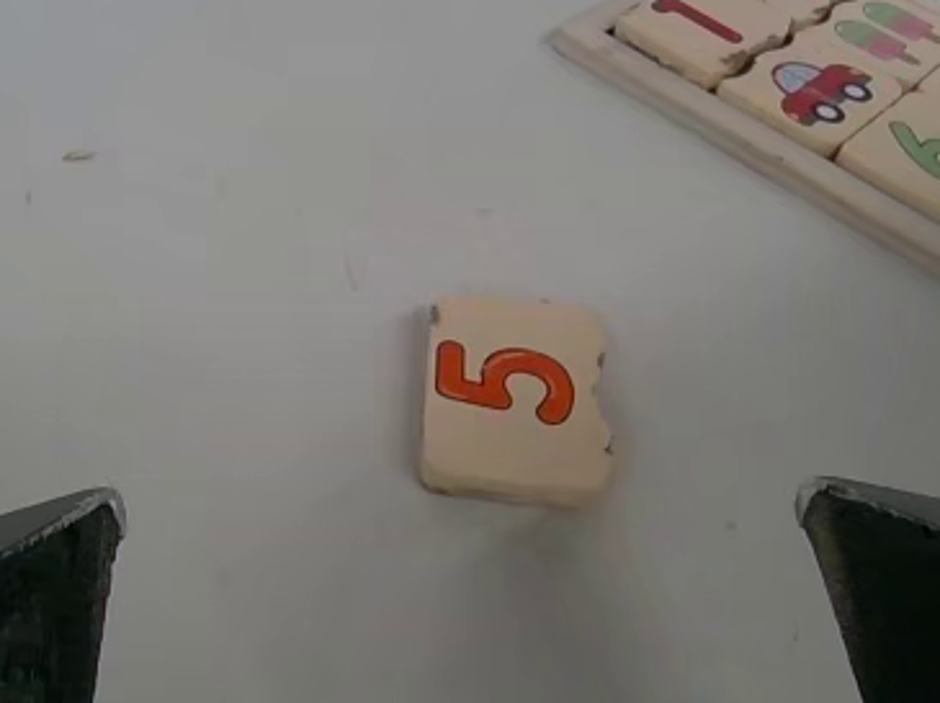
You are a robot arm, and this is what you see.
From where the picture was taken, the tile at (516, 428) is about 14 centimetres away.
